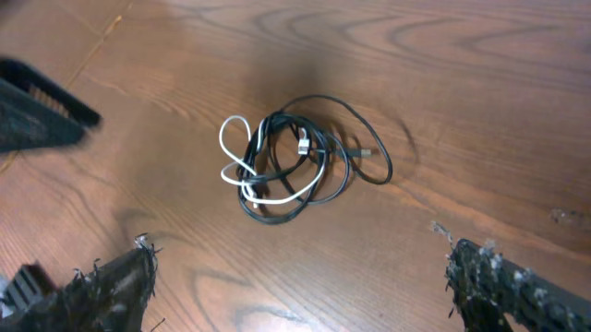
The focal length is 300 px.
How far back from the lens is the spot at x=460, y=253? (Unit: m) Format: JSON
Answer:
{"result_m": 0.090}
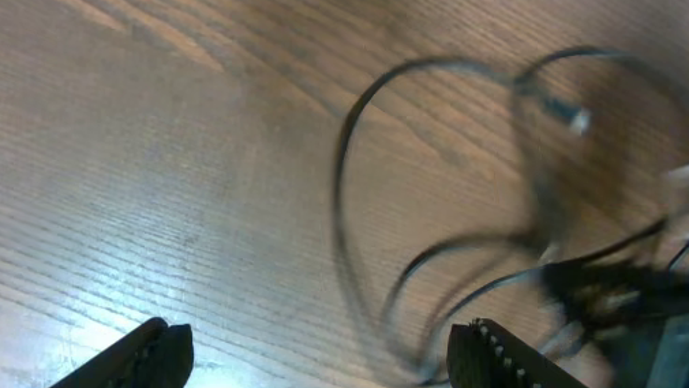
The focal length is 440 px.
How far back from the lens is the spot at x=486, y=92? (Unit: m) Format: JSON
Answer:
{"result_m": 0.327}
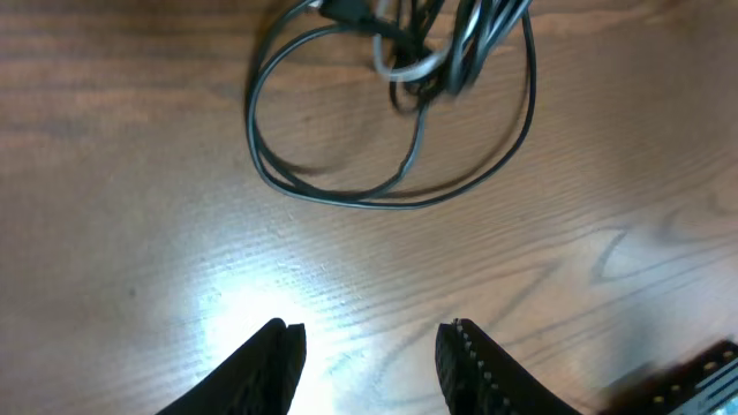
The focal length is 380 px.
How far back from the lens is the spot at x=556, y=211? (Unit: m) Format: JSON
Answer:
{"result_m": 0.315}
